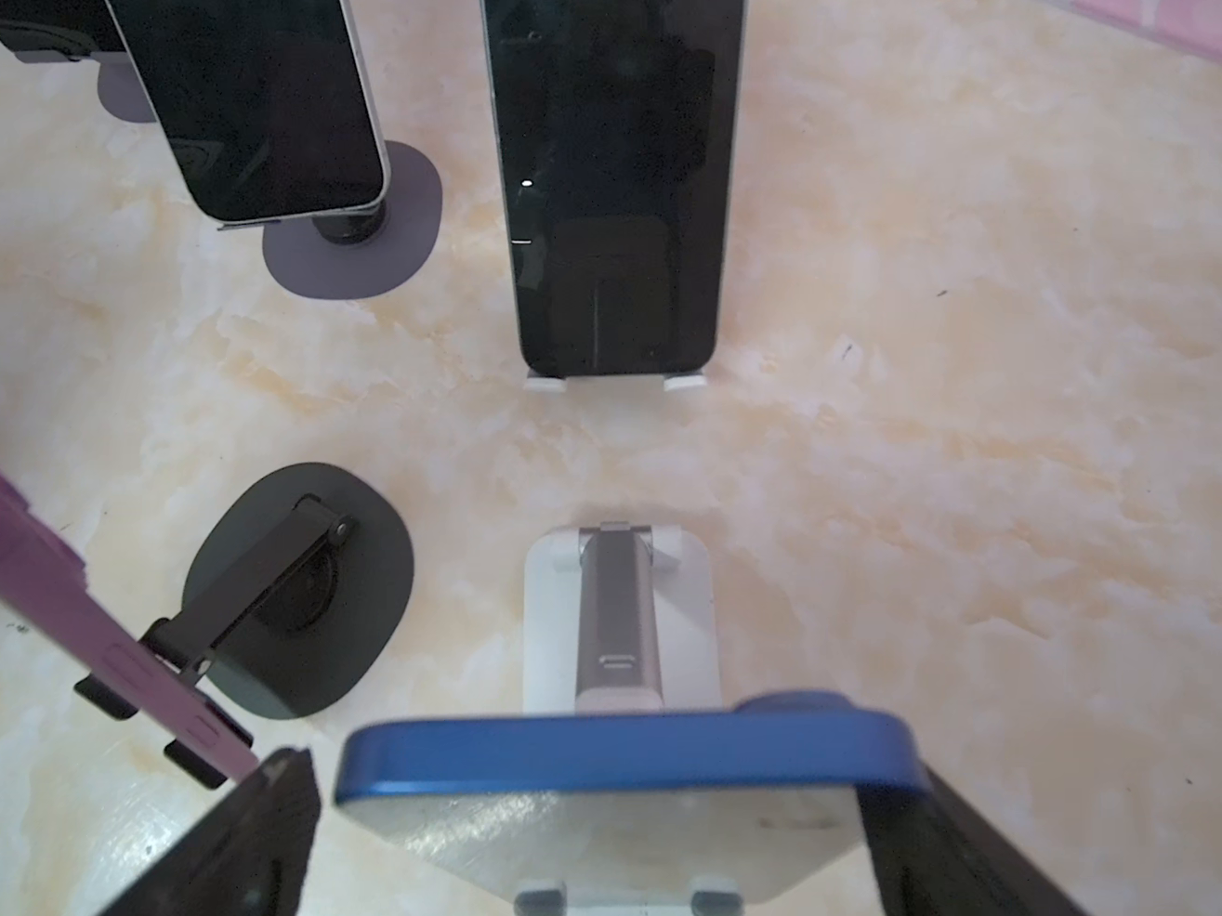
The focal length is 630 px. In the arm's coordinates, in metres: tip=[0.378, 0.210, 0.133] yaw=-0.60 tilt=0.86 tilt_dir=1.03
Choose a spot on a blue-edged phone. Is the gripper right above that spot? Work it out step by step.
Blue-edged phone: pixel (624, 759)
Going straight down, the gripper lands at: (585, 783)
Offset right in the picture ~ 0.005 m
Offset up in the picture ~ 0.005 m
Picture right, in the arm's axes = (cos(yaw), sin(yaw)) = (cos(-0.60), sin(-0.60)) = (0.825, -0.565)
Picture up, in the arm's axes = (-sin(yaw), cos(yaw)) = (0.565, 0.825)
Move = offset right * picture right + offset up * picture up = 0.005 * (0.825, -0.565) + 0.005 * (0.565, 0.825) = (0.007, 0.001) m
New position = tip + move = (0.378, 0.210) + (0.007, 0.001) = (0.385, 0.211) m
Length of the move = sqrt(0.007**2 + 0.001**2) = 0.007 m
Lined up (within 0.02 m)? 0.007 < 0.02, so yes
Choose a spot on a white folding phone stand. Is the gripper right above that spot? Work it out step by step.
White folding phone stand: pixel (619, 610)
Going straight down, the gripper lands at: (585, 783)
Offset right in the picture ~ 0.004 m
Offset up in the picture ~ 0.033 m
Picture right, in the arm's axes = (cos(yaw), sin(yaw)) = (cos(-0.60), sin(-0.60)) = (0.825, -0.565)
Picture up, in the arm's axes = (-sin(yaw), cos(yaw)) = (0.565, 0.825)
Move = offset right * picture right + offset up * picture up = 0.004 * (0.825, -0.565) + 0.033 * (0.565, 0.825) = (0.022, 0.025) m
New position = tip + move = (0.378, 0.210) + (0.022, 0.025) = (0.400, 0.235) m
Length of the move = sqrt(0.022**2 + 0.025**2) = 0.033 m
Lined up (within 0.02 m)? 0.033 >= 0.02, so no
